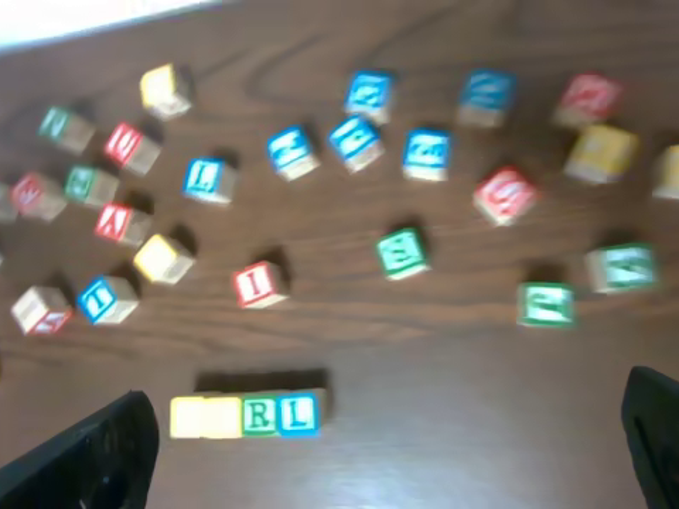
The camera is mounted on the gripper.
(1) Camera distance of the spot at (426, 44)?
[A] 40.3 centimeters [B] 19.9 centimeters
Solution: [A]
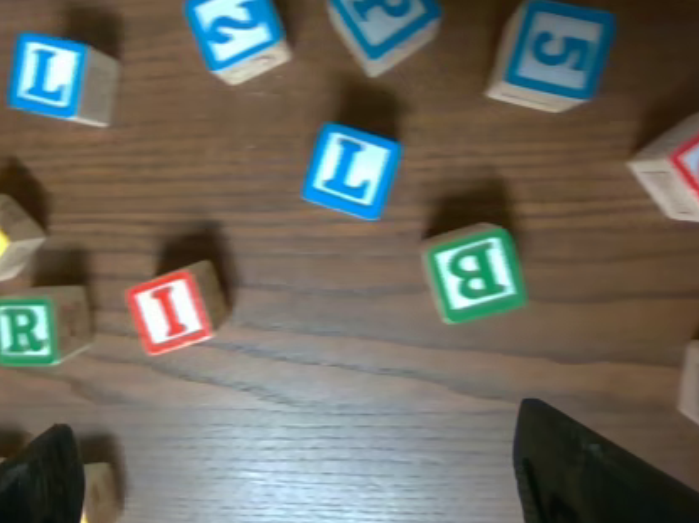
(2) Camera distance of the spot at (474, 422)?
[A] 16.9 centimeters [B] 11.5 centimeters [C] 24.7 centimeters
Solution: [C]
